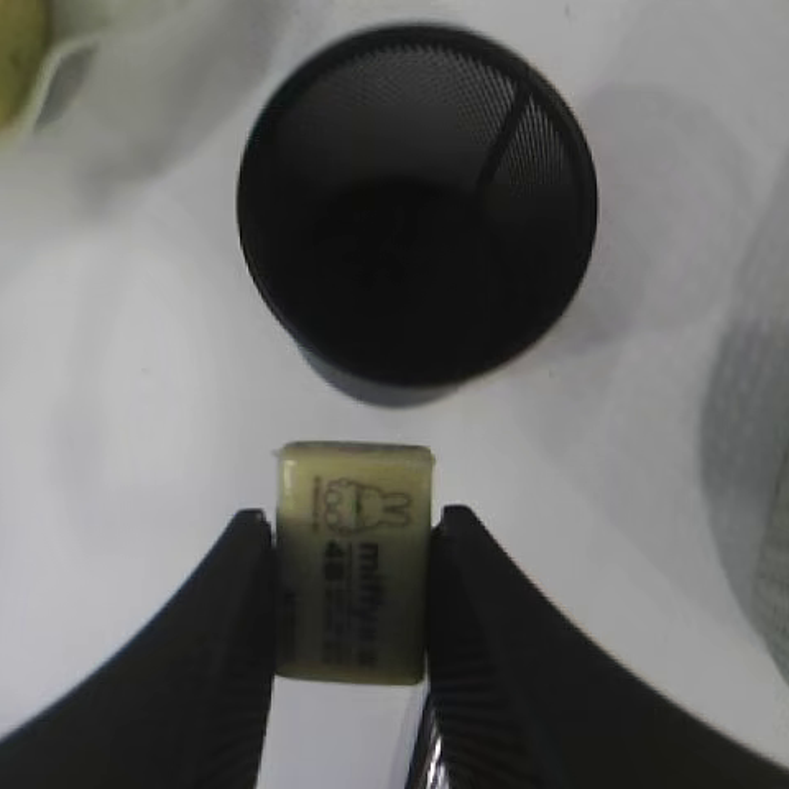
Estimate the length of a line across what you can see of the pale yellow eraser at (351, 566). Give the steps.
Real size ≈ 3.3 cm
Edge pixels: (348, 682), (356, 442)
Size in pixels = √((356 − 348)² + (682 − 442)²) = 240 px
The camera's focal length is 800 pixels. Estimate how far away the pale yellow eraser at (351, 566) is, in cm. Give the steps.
Depth = focal length × real size ÷ size in pixels = 800 × 3.3 ÷ 240 = 11.0 cm
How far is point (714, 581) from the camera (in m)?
0.273
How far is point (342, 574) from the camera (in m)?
0.110
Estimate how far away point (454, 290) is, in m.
0.278
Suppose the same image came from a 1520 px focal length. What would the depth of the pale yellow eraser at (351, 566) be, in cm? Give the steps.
Depth = focal length × real size ÷ size in pixels = 1520 × 3.3 ÷ 240 = 20.9 cm
